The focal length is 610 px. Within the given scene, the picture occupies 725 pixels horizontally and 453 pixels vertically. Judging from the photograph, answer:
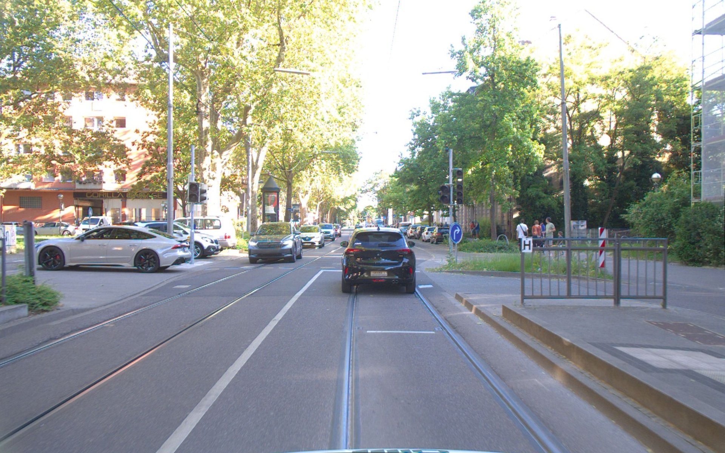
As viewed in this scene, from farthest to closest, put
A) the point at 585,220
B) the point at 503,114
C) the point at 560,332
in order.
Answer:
the point at 585,220, the point at 503,114, the point at 560,332

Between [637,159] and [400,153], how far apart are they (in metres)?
27.2

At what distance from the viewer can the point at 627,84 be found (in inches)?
1628

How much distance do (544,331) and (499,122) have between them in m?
28.5

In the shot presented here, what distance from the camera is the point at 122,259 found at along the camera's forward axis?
63.6 feet

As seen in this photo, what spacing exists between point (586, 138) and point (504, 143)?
54.5 feet

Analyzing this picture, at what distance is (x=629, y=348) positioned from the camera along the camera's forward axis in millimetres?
5953

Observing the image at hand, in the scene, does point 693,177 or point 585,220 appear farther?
point 585,220

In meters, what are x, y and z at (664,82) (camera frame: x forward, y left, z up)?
(42.27, -20.49, 9.30)

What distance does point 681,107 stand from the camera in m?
44.8

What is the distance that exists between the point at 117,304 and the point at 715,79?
20812 mm

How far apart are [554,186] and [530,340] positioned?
4756 centimetres

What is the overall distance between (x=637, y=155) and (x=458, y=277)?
92.9ft

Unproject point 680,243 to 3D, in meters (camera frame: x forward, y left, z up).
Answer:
(21.84, -11.19, -0.70)

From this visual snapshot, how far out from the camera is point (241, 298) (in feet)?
42.8

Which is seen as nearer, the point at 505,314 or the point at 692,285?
the point at 505,314

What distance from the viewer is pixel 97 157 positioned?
5439 centimetres

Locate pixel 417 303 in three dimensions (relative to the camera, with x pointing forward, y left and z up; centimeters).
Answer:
(1215, -98, -153)

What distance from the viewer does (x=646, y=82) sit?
3961 cm

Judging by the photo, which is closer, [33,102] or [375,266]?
[375,266]

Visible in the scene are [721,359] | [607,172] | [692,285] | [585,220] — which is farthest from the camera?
[607,172]

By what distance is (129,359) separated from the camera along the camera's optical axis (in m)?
7.13

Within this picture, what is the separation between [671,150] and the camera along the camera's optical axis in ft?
160
